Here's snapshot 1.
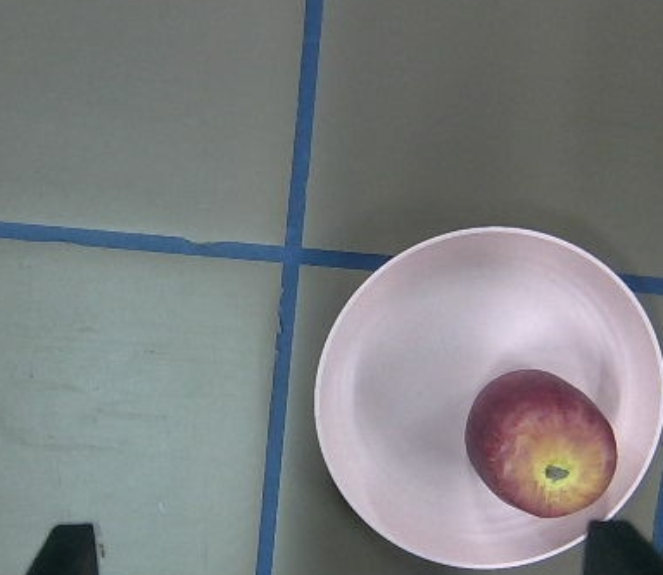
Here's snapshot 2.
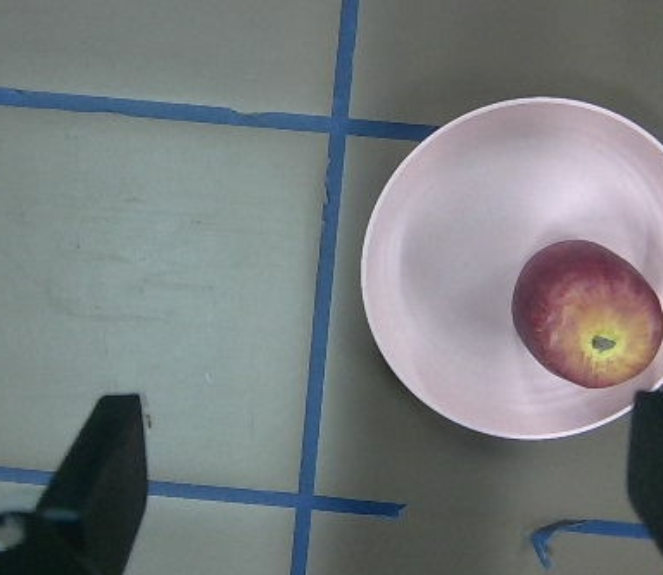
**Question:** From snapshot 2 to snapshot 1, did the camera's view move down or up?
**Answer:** Up

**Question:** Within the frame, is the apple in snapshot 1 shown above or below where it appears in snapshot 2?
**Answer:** Below

